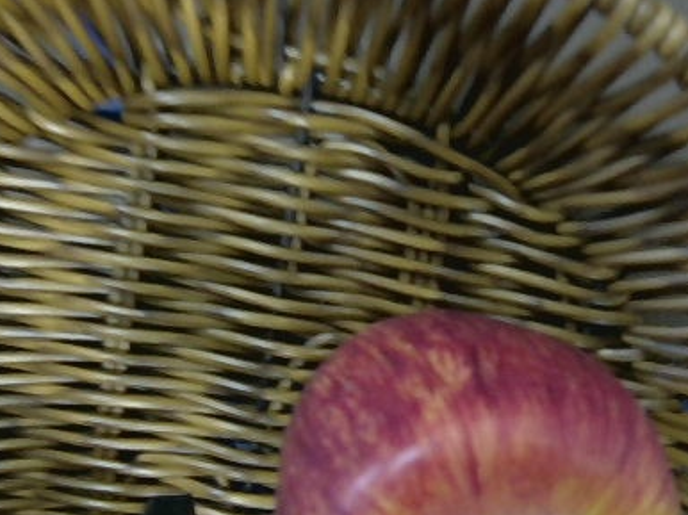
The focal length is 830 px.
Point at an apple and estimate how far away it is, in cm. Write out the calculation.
Location: (478, 498)
Edges: (278, 492), (676, 492)
Size in pixels = 676 - 278 = 398 px
Actual size ≈ 6.3 cm
Depth = focal length × actual size / size in pixels = 830 × 6.3 / 398 = 13.1 cm
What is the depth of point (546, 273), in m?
0.180
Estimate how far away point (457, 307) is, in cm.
18.2
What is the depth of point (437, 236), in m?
0.179
